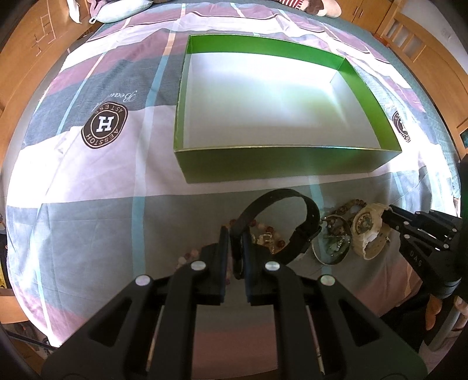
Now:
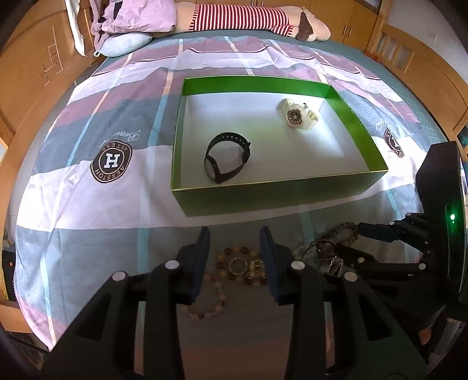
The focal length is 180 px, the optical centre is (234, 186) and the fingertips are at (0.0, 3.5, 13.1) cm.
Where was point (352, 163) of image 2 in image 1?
[364, 138]
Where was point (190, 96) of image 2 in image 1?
[195, 54]
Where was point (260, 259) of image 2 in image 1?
[270, 233]
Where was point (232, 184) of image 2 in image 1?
[240, 147]
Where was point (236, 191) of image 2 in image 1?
[244, 155]
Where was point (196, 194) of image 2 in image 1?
[200, 157]
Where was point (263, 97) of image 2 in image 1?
[272, 61]
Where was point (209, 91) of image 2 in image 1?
[215, 50]
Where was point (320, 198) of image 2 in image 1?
[330, 171]
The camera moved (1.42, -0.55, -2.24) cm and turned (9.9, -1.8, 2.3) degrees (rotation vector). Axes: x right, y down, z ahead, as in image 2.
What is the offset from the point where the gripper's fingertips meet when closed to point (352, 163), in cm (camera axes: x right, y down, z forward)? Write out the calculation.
Same point in image 1: (364, 138)
Lens distortion: too large to triangulate
Estimated depth ~ 25.9 cm
Right of the camera ~ 20.3 cm
Down from the camera ~ -3.9 cm
Offset = (right, down, depth) - fingertips = (20.3, -3.9, 25.9) - (0.0, 3.5, 13.1) = (20.3, -7.4, 12.8) cm
If I closed now, would that point be between the fingertips? no
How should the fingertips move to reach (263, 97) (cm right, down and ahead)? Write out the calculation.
Same point in image 1: (272, 61)
Lens distortion: too large to triangulate
Estimated depth ~ 29.6 cm
Right of the camera ~ 5.3 cm
Down from the camera ~ -16.1 cm
Offset = (right, down, depth) - fingertips = (5.3, -16.1, 29.6) - (0.0, 3.5, 13.1) = (5.3, -19.6, 16.5) cm
If I closed now, would that point be between the fingertips? no
